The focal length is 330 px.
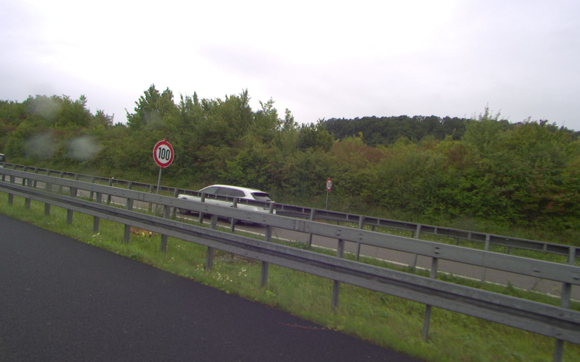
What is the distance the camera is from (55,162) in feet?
146

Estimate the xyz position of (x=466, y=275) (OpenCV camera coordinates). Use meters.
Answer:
(4.23, 2.18, 7.94)

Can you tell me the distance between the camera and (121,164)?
3620cm

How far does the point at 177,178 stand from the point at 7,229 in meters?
25.5

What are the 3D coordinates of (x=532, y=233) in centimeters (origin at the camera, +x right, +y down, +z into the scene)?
(1258, 265, 1734)

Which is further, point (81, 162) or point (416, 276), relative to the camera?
point (81, 162)

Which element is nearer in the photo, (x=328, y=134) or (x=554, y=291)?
(x=554, y=291)

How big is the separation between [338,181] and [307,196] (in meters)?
2.52

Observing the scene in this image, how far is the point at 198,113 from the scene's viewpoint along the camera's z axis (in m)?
31.6

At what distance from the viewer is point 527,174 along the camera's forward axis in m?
17.7

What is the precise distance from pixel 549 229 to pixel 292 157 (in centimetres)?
1602

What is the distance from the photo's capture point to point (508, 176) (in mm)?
18287

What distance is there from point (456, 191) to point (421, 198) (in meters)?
2.10

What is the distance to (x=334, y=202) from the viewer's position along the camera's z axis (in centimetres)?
2302

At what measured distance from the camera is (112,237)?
7.97 metres

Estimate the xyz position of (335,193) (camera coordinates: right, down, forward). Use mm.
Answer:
(3265, 873, 24033)

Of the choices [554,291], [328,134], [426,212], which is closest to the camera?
[554,291]

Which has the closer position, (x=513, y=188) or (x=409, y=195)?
(x=513, y=188)

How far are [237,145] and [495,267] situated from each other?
88.9ft

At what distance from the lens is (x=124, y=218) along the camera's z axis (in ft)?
23.4

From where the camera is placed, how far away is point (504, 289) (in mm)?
6395

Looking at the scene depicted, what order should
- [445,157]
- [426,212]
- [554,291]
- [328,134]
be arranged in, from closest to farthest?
[554,291] < [426,212] < [445,157] < [328,134]

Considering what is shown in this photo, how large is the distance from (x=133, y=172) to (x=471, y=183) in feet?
103
